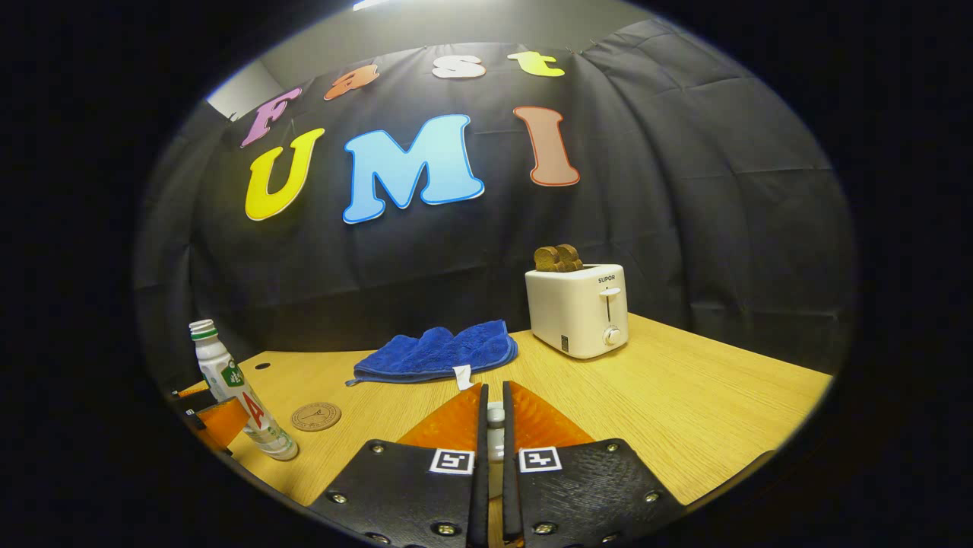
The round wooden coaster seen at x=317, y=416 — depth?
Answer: ~23.3 cm.
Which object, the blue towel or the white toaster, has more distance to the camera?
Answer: The blue towel.
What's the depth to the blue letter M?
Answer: ~57.4 cm.
